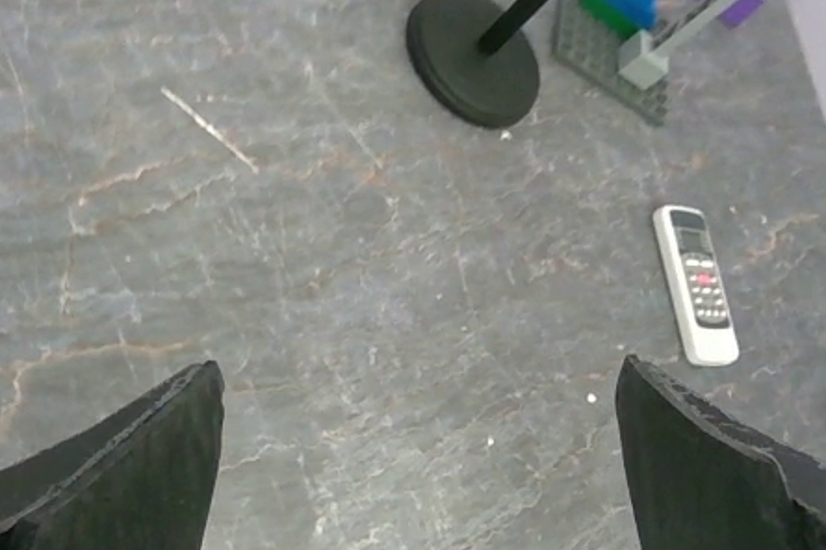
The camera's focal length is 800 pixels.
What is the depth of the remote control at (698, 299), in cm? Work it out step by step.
Actual span ≈ 13.8 cm
Edges: (675, 206), (715, 366)
Apparent span = √((715 - 675)² + (366 - 206)²) = 165 px
Distance from the camera = focal length · actual span / apparent span = 800 · 13.8 / 165 = 66.9 cm
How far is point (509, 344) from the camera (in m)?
0.534
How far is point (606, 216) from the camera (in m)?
0.636
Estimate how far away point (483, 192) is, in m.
0.568
